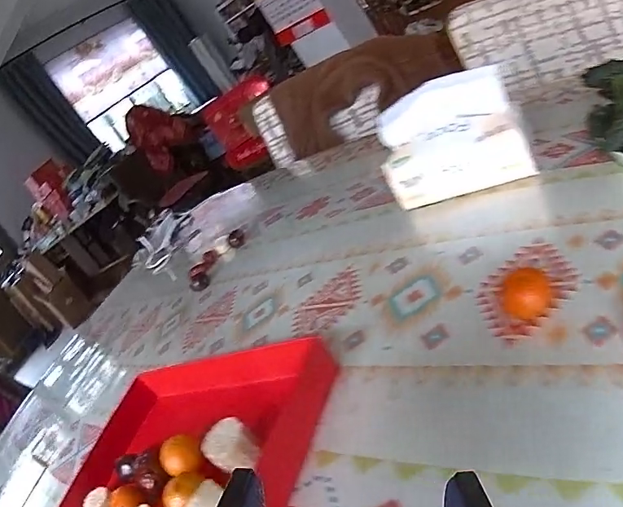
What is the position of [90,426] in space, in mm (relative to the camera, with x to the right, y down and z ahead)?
(-270, 196, 535)

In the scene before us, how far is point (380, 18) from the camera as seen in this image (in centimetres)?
321.3

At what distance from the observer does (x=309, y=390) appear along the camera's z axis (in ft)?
1.048

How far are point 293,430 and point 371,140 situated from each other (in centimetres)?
59.1

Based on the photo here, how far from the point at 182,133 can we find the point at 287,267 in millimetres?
3473

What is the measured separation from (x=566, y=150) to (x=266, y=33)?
9.088 ft

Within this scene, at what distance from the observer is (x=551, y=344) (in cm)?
26.3

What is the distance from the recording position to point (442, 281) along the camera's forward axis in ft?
1.225

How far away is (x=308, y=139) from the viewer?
1.112m

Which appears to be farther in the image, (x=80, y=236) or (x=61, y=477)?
(x=80, y=236)

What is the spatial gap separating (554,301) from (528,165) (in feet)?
0.580

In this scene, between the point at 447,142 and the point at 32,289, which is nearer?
the point at 447,142

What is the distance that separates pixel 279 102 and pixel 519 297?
0.942 meters

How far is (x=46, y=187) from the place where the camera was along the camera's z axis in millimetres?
4085

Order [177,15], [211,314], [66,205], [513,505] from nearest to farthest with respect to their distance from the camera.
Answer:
[513,505], [211,314], [66,205], [177,15]

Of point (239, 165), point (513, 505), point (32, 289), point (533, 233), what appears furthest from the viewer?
point (32, 289)

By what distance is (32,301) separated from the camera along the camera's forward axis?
4456 millimetres

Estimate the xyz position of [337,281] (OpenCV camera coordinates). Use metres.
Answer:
(0.024, 0.026, 0.469)

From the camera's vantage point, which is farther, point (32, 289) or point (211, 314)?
point (32, 289)

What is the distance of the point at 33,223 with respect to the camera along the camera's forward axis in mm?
4534

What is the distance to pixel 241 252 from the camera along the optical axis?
27.38 inches

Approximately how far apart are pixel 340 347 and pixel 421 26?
11.273 feet

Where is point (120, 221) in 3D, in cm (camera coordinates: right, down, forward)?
(-156.7, -31.2, 393.6)
